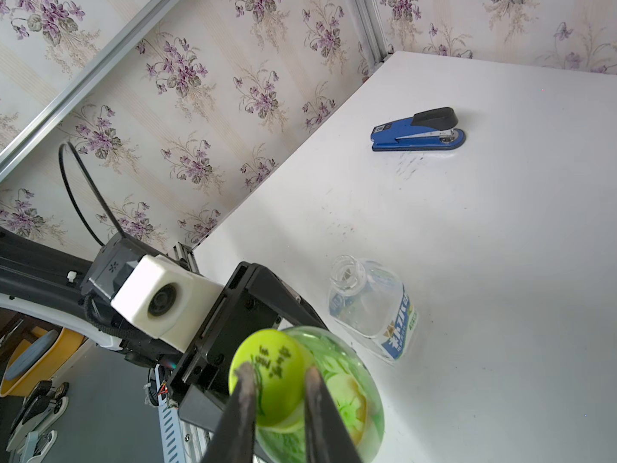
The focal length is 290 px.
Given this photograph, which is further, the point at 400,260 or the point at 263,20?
the point at 263,20

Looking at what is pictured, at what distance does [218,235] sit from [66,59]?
0.44 metres

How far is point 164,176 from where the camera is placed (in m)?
0.67

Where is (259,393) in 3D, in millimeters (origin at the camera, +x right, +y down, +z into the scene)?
(-16, 47, 91)

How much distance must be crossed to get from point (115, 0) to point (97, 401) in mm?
749

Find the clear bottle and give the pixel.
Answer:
(372, 307)

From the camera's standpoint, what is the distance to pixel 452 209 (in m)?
0.46

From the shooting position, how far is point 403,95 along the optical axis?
2.111ft

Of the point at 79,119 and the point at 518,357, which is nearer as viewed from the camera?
the point at 518,357

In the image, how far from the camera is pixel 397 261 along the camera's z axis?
452 millimetres

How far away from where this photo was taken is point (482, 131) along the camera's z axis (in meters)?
0.50

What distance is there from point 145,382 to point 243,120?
586 millimetres

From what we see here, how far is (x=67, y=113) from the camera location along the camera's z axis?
47.7 centimetres

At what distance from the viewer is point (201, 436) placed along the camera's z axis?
1.457 ft

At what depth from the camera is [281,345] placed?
0.320 feet

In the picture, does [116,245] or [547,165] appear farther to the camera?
[547,165]

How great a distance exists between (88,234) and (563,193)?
869 millimetres

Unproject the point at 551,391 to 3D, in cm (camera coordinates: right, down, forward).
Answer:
(23.1, 14.3, 31.4)
